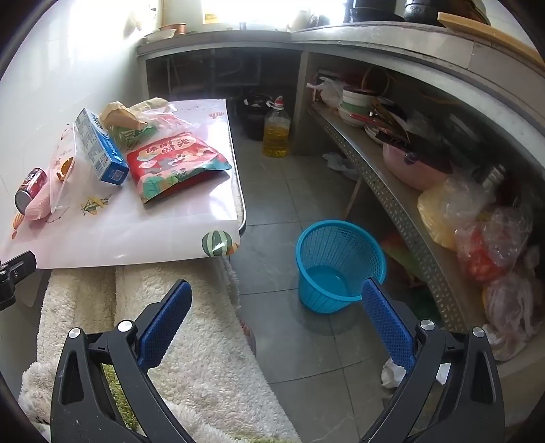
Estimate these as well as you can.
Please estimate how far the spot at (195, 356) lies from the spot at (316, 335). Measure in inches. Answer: That's roughly 19.2 inches.
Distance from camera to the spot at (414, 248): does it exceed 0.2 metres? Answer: Yes.
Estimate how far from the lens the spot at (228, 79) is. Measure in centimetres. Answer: I'd say 118.3 centimetres.
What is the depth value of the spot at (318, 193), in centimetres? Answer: Its depth is about 99.1 centimetres.
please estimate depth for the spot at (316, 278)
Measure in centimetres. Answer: That's 65.9 centimetres.
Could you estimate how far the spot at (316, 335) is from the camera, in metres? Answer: Approximately 0.542 metres.
